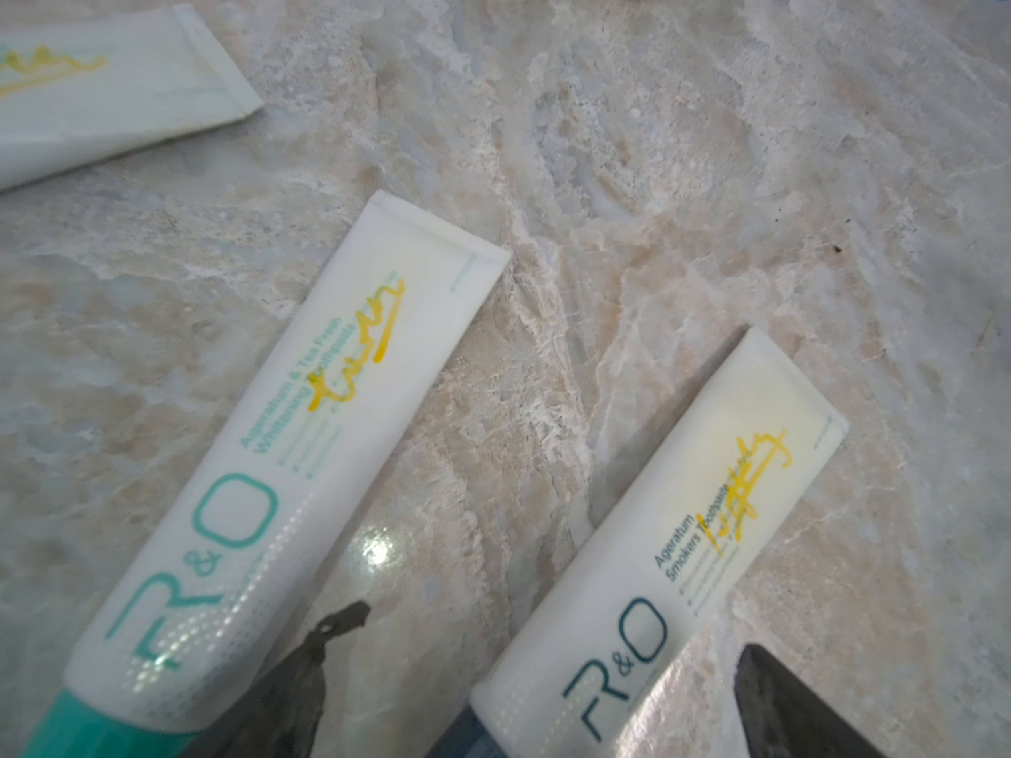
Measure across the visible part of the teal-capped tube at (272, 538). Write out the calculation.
Real span ≈ 3.4 cm
Endpoints: (187, 482), (319, 569)
Span in the image = √((319 - 187)² + (569 - 482)²) = 158 px
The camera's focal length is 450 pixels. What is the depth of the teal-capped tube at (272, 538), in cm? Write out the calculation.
Depth = focal length · real span / span in the image = 450 · 3.4 / 158 = 9.7 cm
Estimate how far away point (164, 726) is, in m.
0.080
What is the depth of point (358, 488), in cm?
10.7
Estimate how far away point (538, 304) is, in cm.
15.4
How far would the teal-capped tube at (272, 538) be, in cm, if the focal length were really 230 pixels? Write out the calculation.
Depth = focal length · real span / span in the image = 230 · 3.4 / 158 = 4.9 cm
